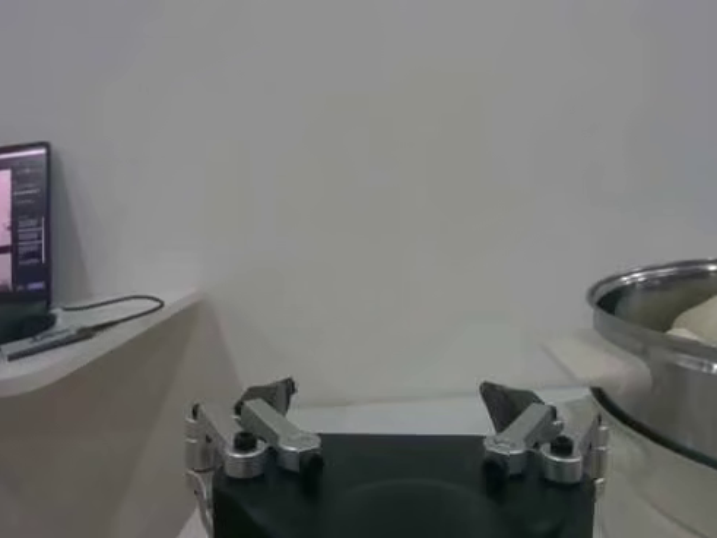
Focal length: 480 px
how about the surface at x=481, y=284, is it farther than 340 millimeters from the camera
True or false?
true
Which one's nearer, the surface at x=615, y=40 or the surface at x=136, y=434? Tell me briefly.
It looks like the surface at x=615, y=40 is nearer.
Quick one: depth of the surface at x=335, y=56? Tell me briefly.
Looks like 669 millimeters.
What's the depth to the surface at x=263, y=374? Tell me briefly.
I'd estimate 744 millimeters.
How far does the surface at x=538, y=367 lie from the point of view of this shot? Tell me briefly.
696 millimeters.
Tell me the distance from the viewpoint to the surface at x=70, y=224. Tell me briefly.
Close to 745 millimeters.
